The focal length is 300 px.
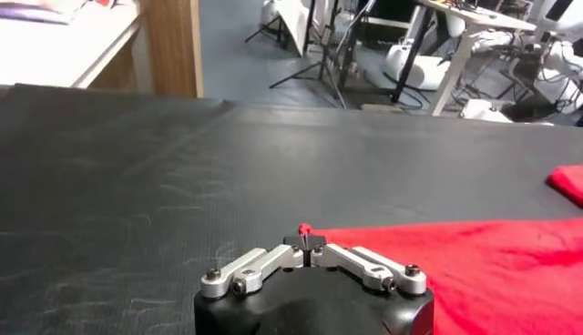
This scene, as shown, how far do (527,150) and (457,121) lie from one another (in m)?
0.096

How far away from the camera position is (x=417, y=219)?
270 millimetres

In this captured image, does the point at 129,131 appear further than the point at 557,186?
No

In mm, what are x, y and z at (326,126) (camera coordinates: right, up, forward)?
(42, 51, 367)

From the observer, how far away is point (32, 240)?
19.6cm

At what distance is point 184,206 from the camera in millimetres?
239

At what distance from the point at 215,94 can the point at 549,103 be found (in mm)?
2049

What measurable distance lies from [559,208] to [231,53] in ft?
8.975

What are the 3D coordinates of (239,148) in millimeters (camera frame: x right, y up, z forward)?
(-54, 20, 306)

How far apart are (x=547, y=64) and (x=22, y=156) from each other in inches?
68.98

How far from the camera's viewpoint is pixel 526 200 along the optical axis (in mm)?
318

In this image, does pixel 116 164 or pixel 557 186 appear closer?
pixel 116 164

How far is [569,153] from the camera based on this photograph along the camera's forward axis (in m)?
0.415

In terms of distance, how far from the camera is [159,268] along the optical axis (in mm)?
196

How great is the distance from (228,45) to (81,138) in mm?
2809

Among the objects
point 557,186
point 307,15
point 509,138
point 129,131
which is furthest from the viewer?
point 307,15

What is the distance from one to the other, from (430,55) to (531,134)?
8.421 ft

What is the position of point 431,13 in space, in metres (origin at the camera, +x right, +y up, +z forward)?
(0.912, 1.017, 1.943)

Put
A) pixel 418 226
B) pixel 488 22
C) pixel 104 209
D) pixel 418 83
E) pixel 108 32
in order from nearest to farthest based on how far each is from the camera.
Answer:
pixel 104 209, pixel 418 226, pixel 108 32, pixel 488 22, pixel 418 83

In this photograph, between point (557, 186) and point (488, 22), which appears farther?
point (488, 22)

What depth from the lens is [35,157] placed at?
25.2 cm

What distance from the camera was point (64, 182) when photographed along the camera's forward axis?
0.237 metres

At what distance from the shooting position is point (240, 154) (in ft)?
0.986
